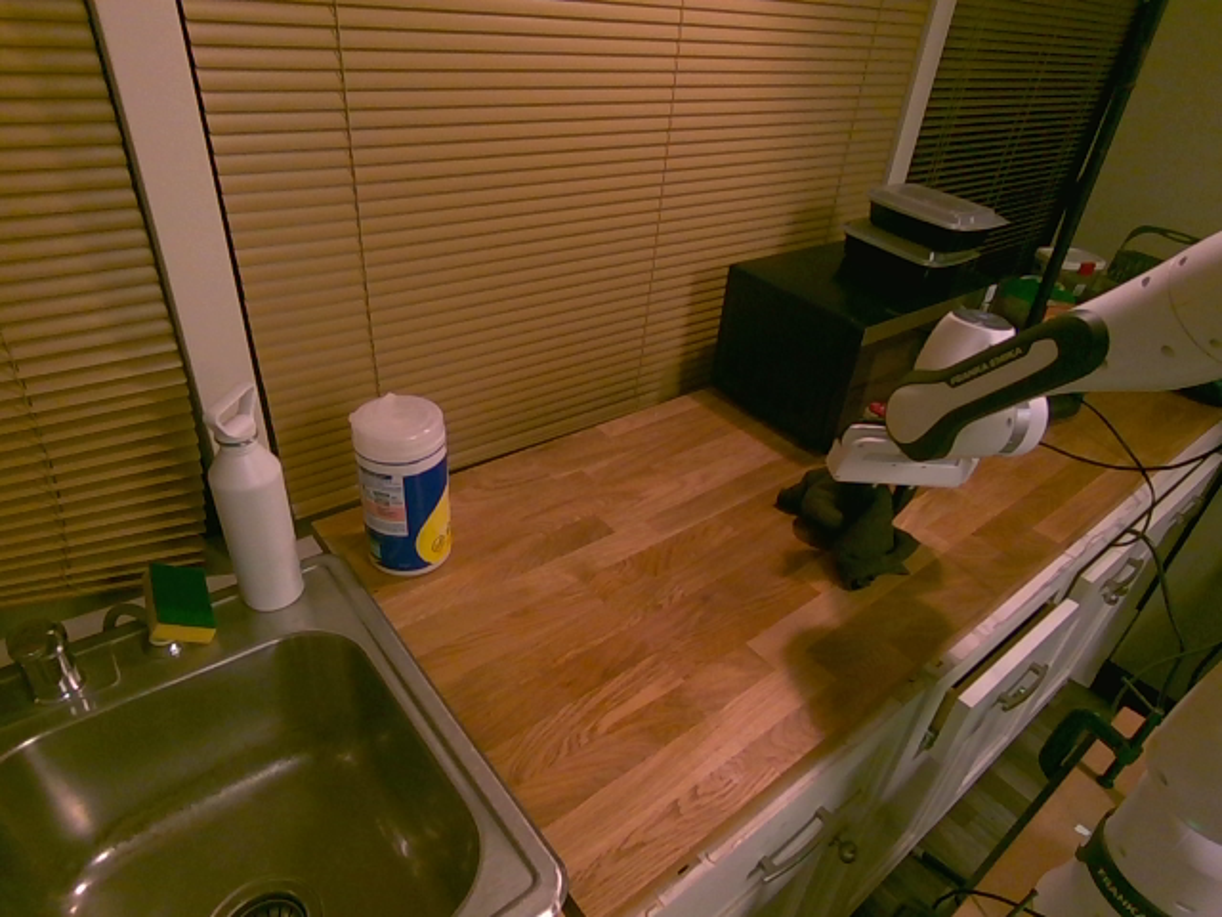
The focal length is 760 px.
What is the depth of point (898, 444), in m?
0.828
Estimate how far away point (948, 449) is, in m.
0.802
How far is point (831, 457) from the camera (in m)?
1.005
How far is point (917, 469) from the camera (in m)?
1.001
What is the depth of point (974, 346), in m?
0.854
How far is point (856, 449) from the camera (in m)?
0.967
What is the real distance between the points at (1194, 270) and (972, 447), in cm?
26.7
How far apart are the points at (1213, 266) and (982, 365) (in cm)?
19.4
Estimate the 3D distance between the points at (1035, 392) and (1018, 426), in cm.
12.9
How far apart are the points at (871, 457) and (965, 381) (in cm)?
24.4
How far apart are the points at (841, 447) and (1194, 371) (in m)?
0.411
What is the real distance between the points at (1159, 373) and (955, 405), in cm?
17.2
